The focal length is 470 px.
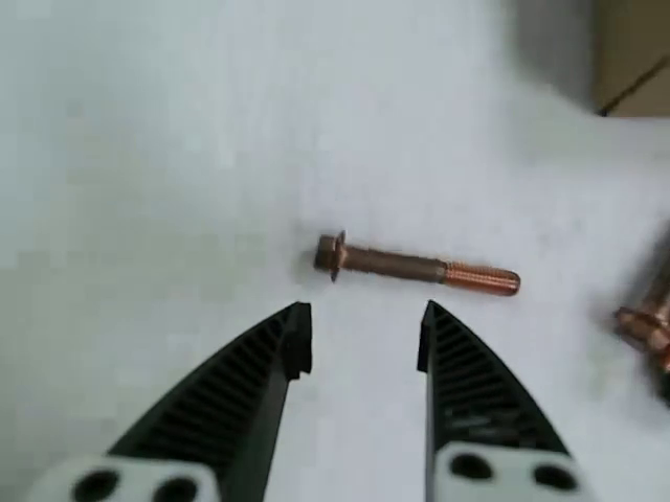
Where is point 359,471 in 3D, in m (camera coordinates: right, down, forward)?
(0.009, 0.084, 0.180)

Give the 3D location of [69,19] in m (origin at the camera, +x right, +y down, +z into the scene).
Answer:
(-0.123, -0.107, 0.219)

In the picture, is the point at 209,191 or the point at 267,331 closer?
the point at 267,331

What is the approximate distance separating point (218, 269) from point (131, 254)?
3.8 cm

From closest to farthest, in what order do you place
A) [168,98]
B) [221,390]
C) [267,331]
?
[221,390] → [267,331] → [168,98]

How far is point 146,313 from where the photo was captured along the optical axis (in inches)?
7.63

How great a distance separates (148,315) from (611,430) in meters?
0.183

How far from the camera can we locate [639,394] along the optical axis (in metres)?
0.174

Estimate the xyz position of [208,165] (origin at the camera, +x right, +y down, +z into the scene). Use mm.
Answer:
(-53, -36, 200)

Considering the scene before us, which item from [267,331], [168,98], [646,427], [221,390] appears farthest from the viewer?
[168,98]

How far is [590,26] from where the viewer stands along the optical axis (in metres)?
0.187

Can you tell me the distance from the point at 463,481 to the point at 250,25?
0.660ft

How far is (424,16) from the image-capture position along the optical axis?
7.91 inches

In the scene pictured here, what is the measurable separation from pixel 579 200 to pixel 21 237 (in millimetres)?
230

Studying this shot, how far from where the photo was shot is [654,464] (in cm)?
17.2

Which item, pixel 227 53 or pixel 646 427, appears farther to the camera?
pixel 227 53

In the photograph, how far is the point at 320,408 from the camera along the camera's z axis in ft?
0.601

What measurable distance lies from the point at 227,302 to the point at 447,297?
0.087 meters

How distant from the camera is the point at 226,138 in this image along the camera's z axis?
202 millimetres

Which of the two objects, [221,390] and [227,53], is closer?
[221,390]

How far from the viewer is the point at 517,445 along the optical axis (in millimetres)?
78

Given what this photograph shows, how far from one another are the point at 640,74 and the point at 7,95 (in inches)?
10.11

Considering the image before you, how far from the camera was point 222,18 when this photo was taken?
0.693 ft
